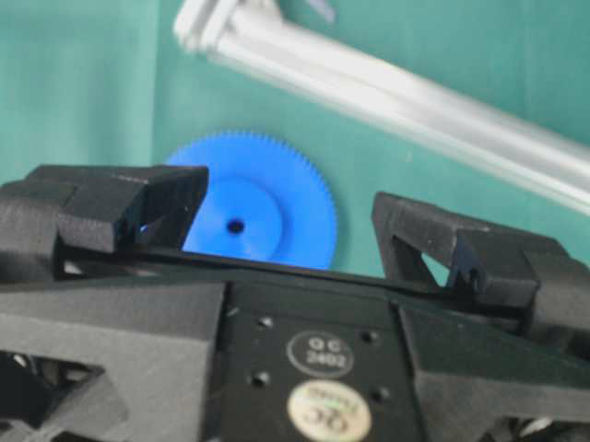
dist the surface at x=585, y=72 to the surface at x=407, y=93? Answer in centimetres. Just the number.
10.5
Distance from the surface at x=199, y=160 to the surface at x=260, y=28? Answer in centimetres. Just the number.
8.3
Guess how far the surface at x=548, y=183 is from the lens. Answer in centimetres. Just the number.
32.9
